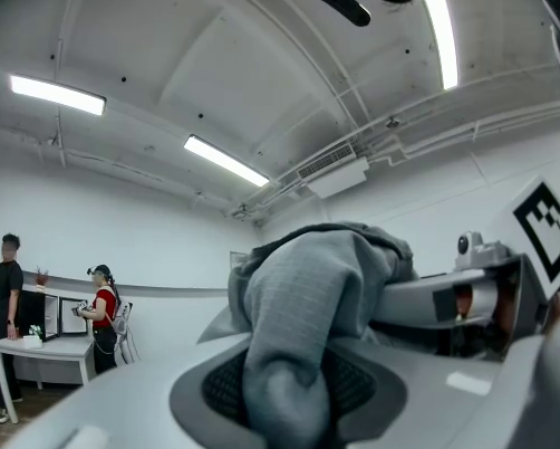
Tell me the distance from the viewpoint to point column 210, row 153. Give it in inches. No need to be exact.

71 in, roughly.

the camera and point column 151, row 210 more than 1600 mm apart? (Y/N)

Y

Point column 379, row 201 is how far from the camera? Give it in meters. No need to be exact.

Approximately 2.50 m.

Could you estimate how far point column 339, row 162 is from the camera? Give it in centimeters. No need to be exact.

223 cm, roughly.

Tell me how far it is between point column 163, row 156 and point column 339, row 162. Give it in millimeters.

That's roughly 2579 mm.

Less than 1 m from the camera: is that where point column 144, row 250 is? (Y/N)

N

